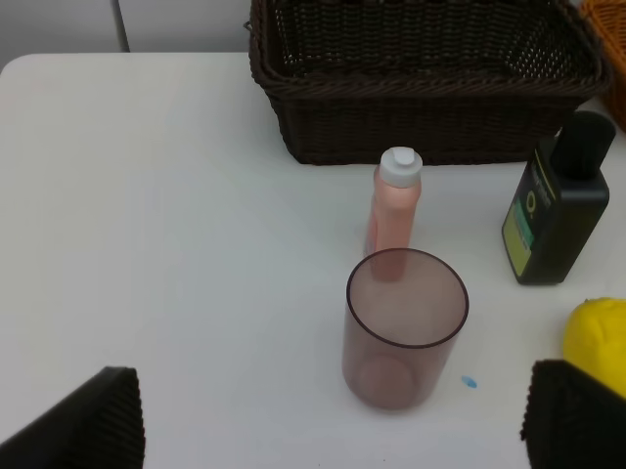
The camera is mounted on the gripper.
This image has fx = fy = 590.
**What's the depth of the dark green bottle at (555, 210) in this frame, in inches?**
15.8

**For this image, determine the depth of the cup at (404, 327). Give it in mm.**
374

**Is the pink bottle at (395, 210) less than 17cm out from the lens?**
no

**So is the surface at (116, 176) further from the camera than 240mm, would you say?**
yes

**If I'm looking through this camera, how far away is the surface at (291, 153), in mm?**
568

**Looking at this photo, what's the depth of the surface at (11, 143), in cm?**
57.1

